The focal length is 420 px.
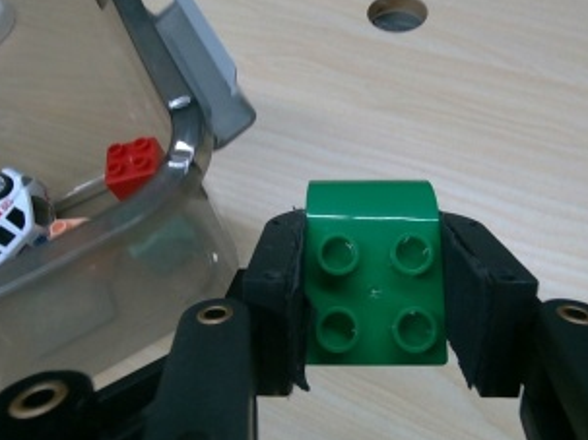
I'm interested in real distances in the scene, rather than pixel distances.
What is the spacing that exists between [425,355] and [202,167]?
0.288 ft

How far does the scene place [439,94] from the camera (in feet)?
0.973

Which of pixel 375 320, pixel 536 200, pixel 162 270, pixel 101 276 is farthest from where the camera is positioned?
pixel 536 200

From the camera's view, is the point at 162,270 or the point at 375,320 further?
the point at 162,270

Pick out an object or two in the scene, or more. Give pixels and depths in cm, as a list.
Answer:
- four-studded plastic brick [371,270]: 9.4 cm
- red brick [132,165]: 27.1 cm

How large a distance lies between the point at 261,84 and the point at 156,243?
0.196m

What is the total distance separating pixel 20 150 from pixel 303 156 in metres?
0.175

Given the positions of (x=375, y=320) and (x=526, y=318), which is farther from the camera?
(x=375, y=320)

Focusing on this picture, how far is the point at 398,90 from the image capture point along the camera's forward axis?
303mm

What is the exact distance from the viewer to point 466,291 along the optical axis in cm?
7.8

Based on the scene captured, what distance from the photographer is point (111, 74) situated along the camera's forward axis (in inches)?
9.85

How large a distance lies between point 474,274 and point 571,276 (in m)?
0.194

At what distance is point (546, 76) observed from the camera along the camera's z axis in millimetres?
290

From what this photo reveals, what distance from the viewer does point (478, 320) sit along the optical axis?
0.073 metres

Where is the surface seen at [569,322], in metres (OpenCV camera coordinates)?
(0.044, 0.016, 0.063)

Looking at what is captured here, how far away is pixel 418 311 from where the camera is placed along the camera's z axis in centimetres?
9.0

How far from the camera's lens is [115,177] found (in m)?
0.269

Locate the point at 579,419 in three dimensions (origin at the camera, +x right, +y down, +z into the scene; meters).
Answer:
(0.036, 0.025, 0.050)
